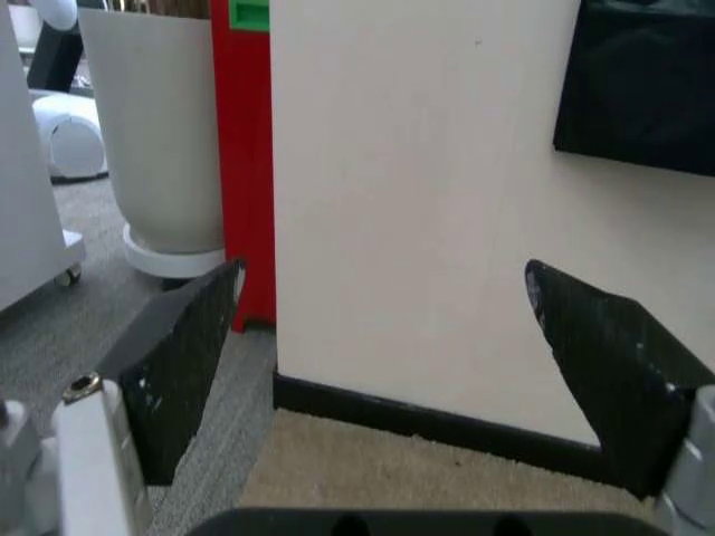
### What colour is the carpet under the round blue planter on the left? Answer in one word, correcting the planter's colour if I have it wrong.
White

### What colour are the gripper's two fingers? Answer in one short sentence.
The gripper's fingers are black.

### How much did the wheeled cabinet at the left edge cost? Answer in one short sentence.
I can't tell its price from the photo.

### Guess how far the spot at 301,183 is from the lens. Give it in cm. Roughly is fine.
56

### How far back from the lens is the spot at 91,133 in cm? Roughly is fine.
149

### Which is nearer to us in this shot, the spot at 279,334 or the spot at 669,207?
spot at 669,207

### Who is nearer to the camera, the red panel @ 242,169 or the spot at 656,279?
spot at 656,279

